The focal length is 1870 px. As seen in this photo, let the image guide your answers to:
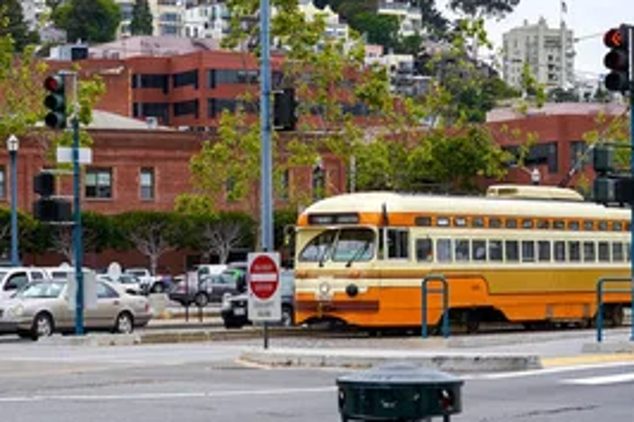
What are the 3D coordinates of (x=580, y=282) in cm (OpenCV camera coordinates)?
(661, 180, 4707)

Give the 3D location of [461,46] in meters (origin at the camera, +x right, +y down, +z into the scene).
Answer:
(5.63, -6.42, 73.51)

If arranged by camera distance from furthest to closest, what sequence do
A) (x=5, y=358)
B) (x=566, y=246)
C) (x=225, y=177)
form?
(x=225, y=177), (x=566, y=246), (x=5, y=358)

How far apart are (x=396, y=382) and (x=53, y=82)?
2776 centimetres

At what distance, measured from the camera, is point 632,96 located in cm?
3348

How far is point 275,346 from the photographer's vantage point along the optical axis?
35387 mm

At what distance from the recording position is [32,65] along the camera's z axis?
6216 centimetres

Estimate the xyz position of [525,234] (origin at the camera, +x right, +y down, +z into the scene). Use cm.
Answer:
(499, 57, 4484)

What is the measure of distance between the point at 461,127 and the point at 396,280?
36.3 m

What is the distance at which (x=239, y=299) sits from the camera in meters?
46.7

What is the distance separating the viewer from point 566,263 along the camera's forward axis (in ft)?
153

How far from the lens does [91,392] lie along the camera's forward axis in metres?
24.8

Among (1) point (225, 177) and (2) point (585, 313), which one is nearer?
(2) point (585, 313)

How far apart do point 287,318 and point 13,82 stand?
19.6 metres

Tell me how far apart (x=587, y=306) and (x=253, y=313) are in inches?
670

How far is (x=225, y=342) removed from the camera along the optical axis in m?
40.5

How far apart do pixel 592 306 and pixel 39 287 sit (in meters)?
14.1

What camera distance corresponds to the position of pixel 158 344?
3993 centimetres

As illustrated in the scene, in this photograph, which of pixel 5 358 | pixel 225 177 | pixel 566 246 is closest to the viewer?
pixel 5 358

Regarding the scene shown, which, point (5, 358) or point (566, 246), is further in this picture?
point (566, 246)

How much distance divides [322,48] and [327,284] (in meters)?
30.6

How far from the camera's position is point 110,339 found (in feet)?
128

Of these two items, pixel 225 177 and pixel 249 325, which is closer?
pixel 249 325
